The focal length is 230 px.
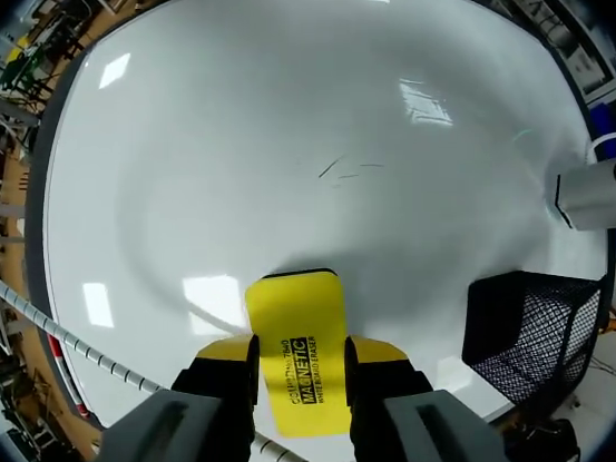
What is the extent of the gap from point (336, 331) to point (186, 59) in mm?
253

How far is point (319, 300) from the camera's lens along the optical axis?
11.0 cm

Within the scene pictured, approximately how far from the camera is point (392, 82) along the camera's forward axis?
15.2 cm

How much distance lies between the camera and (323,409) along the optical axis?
0.341 ft

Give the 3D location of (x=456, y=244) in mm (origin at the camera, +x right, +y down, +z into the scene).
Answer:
(107, 9, 146)

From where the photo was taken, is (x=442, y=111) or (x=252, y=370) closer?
(x=252, y=370)

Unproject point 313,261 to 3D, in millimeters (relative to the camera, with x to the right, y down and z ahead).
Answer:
(4, 19, 146)

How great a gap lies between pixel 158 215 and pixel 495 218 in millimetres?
263

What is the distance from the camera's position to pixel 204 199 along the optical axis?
149 millimetres

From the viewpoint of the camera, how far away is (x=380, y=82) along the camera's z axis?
15.2cm

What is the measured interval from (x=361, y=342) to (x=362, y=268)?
5.8 cm

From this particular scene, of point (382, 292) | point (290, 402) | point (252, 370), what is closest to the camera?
point (252, 370)

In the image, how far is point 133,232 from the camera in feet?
0.486

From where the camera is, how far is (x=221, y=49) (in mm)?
156

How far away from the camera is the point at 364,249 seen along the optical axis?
5.76 inches

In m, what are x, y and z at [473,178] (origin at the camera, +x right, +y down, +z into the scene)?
(0.131, -0.042, 0.148)

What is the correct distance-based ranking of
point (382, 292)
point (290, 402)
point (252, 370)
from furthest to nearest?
1. point (382, 292)
2. point (290, 402)
3. point (252, 370)

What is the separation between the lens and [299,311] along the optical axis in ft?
0.360

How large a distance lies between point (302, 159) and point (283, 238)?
0.053 m

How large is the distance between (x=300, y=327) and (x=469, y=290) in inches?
5.14

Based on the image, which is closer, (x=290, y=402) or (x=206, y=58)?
(x=290, y=402)

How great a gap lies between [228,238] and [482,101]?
254 mm
